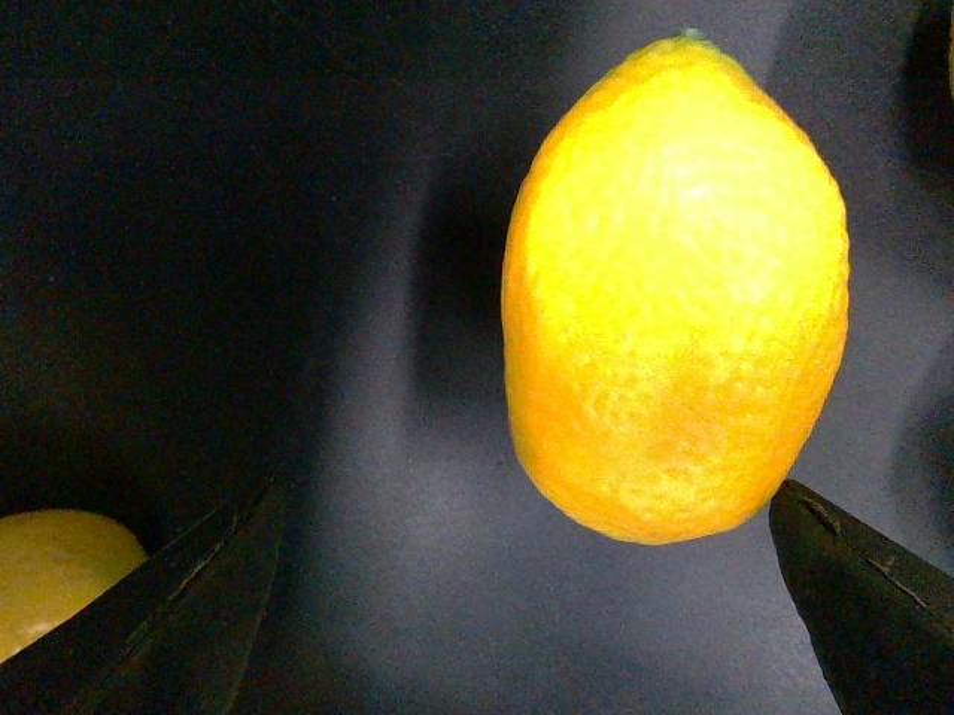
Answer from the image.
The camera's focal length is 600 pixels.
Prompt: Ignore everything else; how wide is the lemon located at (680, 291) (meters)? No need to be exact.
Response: That'd be about 0.05m.

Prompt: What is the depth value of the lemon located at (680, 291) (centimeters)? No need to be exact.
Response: Looks like 8cm.

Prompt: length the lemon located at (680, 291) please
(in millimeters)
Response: It comes to about 77mm.

